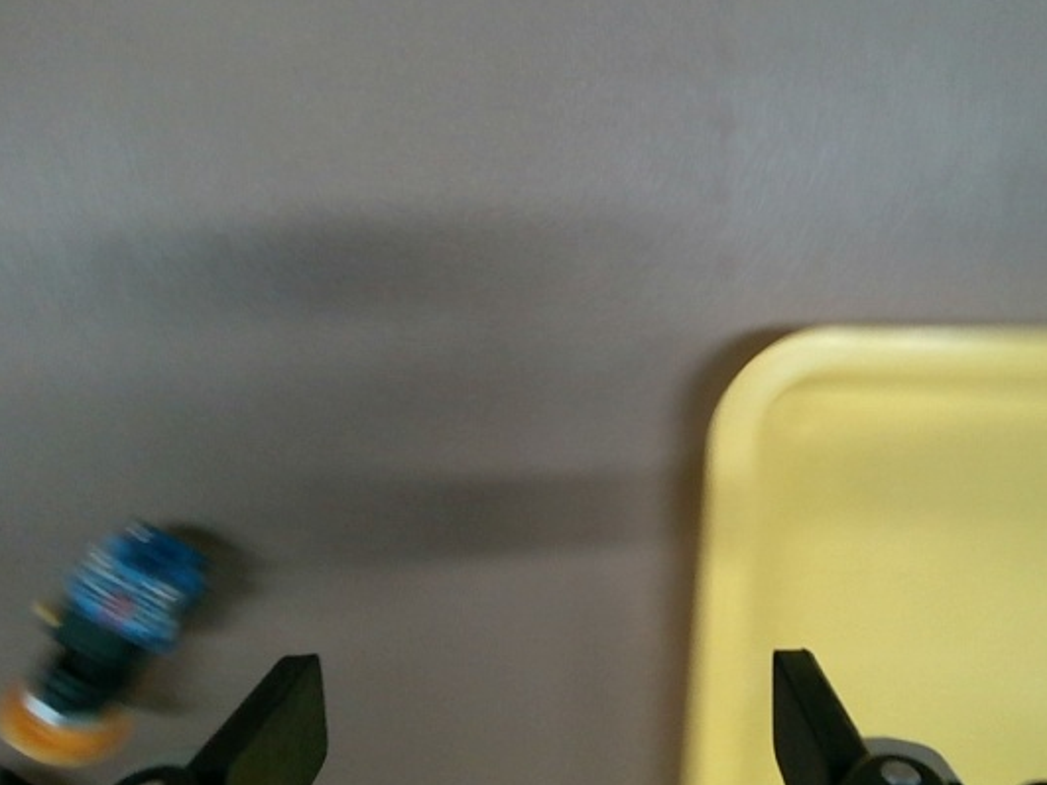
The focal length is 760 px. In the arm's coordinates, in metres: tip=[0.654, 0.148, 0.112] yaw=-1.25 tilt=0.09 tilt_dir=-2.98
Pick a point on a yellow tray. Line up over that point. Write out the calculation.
Yellow tray: pixel (973, 514)
Spot straight below the gripper: (570, 487)
Gap right in the image ≈ 0.150 m
Gap up in the image ≈ -0.013 m
Image right, in the arm's axes = (cos(yaw), sin(yaw)) = (cos(-1.25), sin(-1.25)) = (0.315, -0.949)
Image up, in the arm's axes = (-sin(yaw), cos(yaw)) = (0.949, 0.315)
Move = gap right × image right + gap up × image up = 0.150 × (0.315, -0.949) + (-0.013) × (0.949, 0.315) = (0.035, -0.146) m
Goal = tip + move = (0.654, 0.148) + (0.035, -0.146) = (0.689, 0.002) m
Distance to move = √(0.035² + (-0.146)²) = 0.150 m
Lined up to begin with (within 0.02 m)? 0.150 ≥ 0.02, so no
